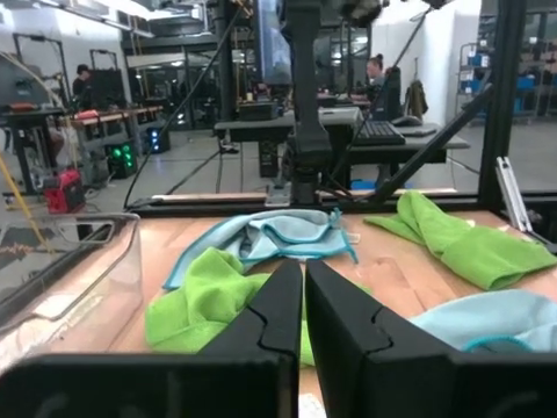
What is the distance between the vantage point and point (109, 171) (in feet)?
15.158

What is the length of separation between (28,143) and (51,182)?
0.601 meters

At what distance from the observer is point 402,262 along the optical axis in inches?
21.30

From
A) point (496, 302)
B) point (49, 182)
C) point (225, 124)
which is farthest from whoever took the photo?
point (49, 182)

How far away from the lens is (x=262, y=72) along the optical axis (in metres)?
1.208

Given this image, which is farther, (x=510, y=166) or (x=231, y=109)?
(x=231, y=109)

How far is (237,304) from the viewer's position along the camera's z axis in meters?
0.381

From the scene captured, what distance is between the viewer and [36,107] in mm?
3664

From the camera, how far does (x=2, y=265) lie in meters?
0.539

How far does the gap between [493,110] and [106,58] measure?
16.662 feet

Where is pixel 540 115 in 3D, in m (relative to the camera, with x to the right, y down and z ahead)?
(3.676, -1.313, 5.344)

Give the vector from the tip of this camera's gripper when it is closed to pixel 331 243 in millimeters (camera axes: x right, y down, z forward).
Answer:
(74, 33, 474)

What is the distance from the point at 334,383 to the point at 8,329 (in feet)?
1.467

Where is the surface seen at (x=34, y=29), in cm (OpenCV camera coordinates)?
(-272.8, -200.0, 409.6)

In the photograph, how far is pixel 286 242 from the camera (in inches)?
22.58

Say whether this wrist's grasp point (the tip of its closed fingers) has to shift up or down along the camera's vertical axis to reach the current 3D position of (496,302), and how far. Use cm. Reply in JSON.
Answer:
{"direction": "down", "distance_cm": 6.1}

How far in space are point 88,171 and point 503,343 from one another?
443.1cm

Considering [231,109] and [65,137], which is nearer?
[231,109]

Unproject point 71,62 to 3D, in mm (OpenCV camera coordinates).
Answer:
(-2476, -1752, 4402)

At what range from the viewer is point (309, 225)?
2.050 feet

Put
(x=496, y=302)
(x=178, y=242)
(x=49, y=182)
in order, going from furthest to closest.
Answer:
(x=49, y=182) > (x=178, y=242) > (x=496, y=302)

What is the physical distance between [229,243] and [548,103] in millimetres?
6219

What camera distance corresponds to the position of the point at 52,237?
624 mm

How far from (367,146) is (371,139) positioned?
0.024 metres

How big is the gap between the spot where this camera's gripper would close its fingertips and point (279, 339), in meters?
0.049

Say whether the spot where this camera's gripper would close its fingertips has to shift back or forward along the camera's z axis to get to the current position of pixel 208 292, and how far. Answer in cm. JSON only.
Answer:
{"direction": "forward", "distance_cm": 26.2}

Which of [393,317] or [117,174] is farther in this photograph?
[117,174]
